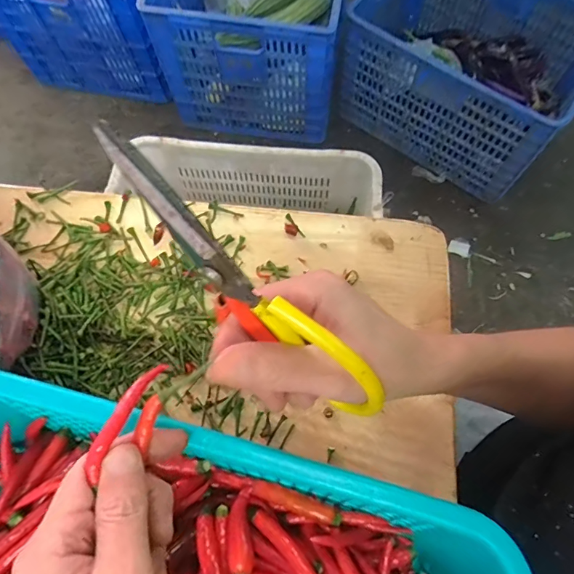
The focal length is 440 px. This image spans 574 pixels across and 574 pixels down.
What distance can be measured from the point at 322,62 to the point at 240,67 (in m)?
0.22

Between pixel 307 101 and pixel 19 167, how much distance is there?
89.7 centimetres

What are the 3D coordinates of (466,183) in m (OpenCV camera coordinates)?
(0.538, -0.311, 1.283)

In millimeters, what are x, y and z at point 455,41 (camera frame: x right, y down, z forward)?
(553, -805, 1387)

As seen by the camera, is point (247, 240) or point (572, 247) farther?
point (572, 247)

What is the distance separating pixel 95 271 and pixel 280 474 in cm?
26.0

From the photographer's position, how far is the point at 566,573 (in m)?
0.23

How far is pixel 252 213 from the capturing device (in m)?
0.44

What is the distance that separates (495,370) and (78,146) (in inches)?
56.28

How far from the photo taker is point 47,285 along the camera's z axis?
0.40 meters

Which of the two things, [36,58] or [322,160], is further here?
[36,58]

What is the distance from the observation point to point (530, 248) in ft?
4.07

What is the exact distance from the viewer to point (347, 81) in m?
1.26

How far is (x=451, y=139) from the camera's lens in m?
1.19

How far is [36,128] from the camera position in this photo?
1385 mm

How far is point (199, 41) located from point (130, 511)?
1128 millimetres

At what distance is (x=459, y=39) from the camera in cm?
136.7

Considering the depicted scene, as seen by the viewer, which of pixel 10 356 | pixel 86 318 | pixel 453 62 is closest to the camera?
pixel 10 356

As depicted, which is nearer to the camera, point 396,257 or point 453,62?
point 396,257

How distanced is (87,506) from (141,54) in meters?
1.33

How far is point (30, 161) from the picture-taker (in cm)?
136.6

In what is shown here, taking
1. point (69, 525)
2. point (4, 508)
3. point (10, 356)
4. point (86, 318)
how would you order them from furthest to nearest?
point (86, 318)
point (10, 356)
point (4, 508)
point (69, 525)

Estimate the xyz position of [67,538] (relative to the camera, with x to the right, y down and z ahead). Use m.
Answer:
(-0.095, 0.109, 0.201)
